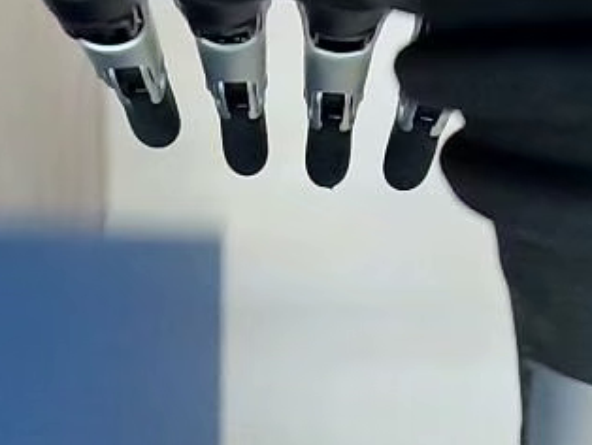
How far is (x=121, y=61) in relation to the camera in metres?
0.14

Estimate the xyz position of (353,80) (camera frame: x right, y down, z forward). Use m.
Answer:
(0.015, -0.035, 0.158)

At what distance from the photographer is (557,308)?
0.06 metres

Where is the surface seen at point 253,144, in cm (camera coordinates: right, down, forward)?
(-1.3, -2.4, 18.9)

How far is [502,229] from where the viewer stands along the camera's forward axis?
0.206 feet

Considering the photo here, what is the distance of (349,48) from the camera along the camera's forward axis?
144 millimetres

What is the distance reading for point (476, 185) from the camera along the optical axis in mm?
61

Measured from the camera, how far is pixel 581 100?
4.9 centimetres

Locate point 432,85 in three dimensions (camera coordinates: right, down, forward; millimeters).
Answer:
(13, -13, 60)

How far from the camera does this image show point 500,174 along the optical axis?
0.192ft

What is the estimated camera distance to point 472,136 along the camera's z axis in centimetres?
6.3

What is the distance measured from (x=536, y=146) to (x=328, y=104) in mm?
117

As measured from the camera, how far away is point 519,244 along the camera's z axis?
61 mm
